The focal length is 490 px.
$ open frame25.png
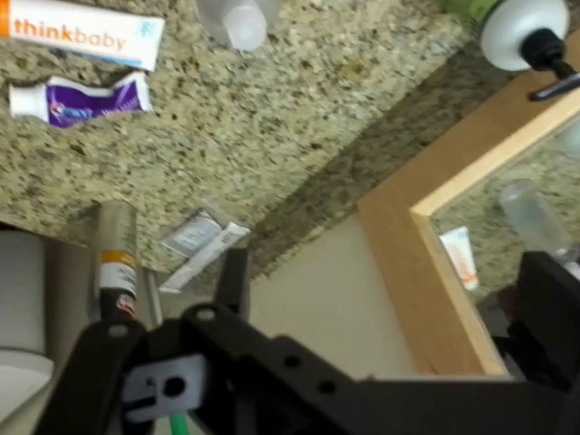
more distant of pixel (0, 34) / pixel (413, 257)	Pixel (413, 257).
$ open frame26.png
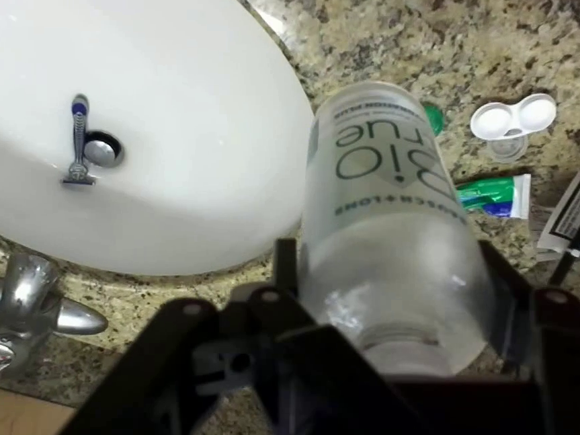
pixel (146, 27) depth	47.1 centimeters.
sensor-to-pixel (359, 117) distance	19.1 centimeters.
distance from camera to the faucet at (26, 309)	46.4 centimeters.
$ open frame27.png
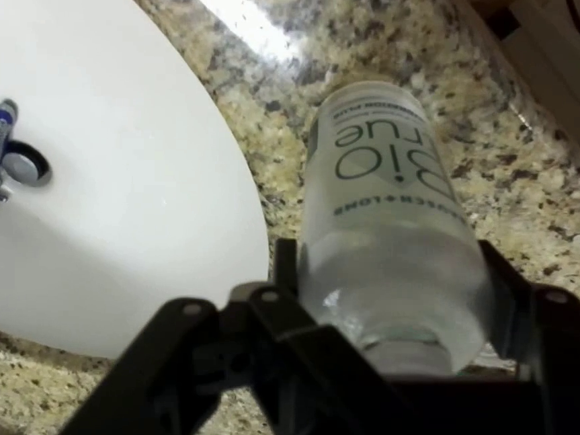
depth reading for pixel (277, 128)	25.7 centimeters.
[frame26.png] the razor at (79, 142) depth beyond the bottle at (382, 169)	42.6 centimeters.
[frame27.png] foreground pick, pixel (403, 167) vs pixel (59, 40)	Pixel (403, 167).
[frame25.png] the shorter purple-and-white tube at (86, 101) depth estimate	47.6 centimeters.
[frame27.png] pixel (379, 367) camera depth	11.7 centimeters.
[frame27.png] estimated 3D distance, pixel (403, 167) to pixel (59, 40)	32.6 centimeters.
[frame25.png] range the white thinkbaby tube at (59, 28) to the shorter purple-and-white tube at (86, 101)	7.7 centimeters.
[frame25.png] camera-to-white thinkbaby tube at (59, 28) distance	41.5 centimeters.
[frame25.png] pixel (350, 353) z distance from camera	52.7 centimeters.
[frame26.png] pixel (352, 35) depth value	35.4 centimeters.
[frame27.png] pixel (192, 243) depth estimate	42.0 centimeters.
